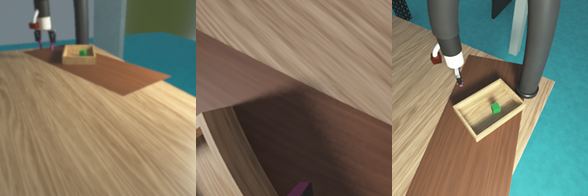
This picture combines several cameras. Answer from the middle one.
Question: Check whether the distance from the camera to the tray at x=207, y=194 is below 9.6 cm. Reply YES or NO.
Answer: NO.

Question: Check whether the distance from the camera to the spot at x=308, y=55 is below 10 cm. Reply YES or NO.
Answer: NO.

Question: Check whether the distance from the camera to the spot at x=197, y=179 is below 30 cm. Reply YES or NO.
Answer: YES.

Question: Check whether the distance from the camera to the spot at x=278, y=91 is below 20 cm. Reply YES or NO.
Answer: YES.

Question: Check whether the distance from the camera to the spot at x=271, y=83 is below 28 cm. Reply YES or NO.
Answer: YES.

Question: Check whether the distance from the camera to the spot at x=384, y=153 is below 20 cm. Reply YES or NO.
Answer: YES.

